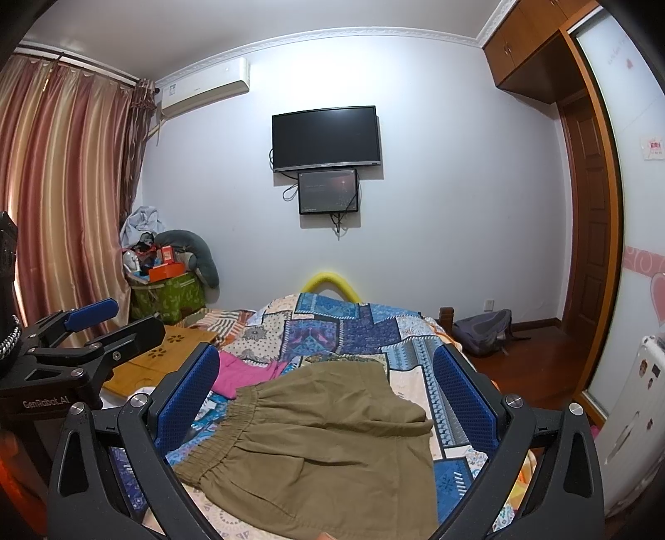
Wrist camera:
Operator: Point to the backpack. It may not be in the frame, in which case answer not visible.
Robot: (484, 332)
